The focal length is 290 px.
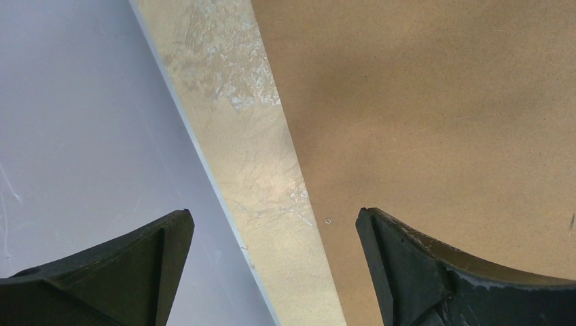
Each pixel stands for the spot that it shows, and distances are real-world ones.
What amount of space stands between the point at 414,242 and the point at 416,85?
0.406 ft

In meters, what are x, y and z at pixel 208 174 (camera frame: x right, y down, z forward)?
(-0.082, 0.009, 0.287)

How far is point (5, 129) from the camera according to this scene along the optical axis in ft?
0.600

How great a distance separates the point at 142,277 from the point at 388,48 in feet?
0.591

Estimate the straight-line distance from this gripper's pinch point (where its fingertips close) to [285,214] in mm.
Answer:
115

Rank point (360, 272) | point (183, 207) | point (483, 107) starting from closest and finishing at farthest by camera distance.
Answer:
point (483, 107)
point (360, 272)
point (183, 207)

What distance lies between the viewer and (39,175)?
19.9 centimetres

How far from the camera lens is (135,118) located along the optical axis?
0.269m

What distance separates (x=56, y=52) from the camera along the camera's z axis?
21.1 cm

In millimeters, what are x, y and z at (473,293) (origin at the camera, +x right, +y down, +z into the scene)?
(39, 28, 63)

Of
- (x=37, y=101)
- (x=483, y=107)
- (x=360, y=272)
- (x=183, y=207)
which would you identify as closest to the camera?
(x=483, y=107)

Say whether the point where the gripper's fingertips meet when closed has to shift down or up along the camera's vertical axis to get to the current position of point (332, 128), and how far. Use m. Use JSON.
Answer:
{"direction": "up", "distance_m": 0.052}

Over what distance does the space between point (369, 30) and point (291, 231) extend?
173mm

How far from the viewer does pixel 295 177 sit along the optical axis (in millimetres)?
245

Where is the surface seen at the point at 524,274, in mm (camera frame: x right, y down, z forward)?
(54, 25, 67)

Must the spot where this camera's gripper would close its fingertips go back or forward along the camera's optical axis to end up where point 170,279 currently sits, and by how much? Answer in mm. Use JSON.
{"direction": "back", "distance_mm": 26}

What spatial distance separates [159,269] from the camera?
112 mm

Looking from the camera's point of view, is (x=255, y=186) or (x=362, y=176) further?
(x=255, y=186)

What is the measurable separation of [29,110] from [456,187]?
0.961 feet

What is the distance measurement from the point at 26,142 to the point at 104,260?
17.2 cm

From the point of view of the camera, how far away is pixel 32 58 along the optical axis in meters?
0.197

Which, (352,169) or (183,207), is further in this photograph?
(183,207)

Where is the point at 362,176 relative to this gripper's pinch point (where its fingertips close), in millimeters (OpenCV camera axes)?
(61, -17, 72)

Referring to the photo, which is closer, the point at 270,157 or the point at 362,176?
the point at 362,176

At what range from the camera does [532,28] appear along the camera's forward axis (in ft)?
0.511

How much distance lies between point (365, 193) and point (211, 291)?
195 millimetres

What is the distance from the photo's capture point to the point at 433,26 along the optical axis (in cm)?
17.1
